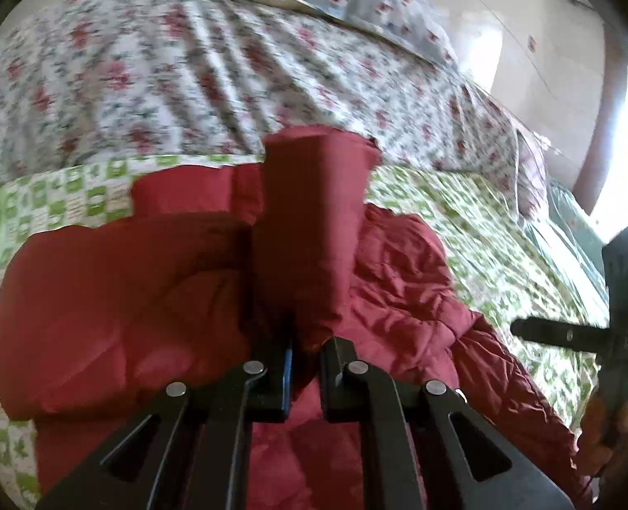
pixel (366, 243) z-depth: 25.2 cm
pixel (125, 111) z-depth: 23.7 cm
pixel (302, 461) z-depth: 13.5 cm
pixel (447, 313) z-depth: 22.8 cm
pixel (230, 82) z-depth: 29.6 cm
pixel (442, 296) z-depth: 25.2 cm
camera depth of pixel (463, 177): 60.1 cm
